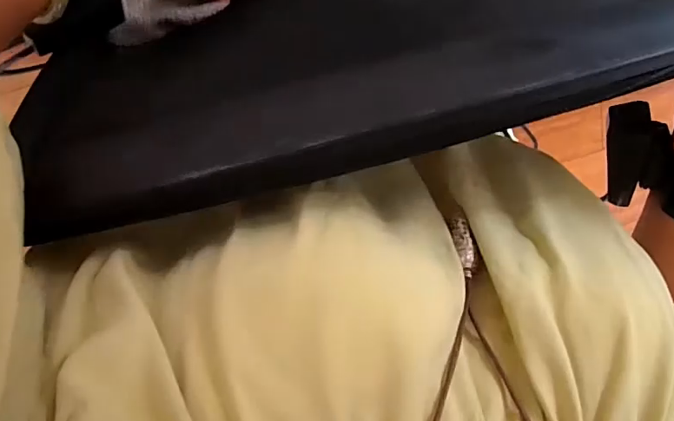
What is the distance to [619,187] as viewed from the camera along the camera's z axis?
32.1 centimetres

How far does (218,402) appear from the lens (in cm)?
14.1

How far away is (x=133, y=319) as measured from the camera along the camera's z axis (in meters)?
0.16

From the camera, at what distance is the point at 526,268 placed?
0.20 m

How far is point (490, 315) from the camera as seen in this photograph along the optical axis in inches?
7.70

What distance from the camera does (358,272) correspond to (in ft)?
0.55

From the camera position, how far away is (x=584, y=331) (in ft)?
0.58
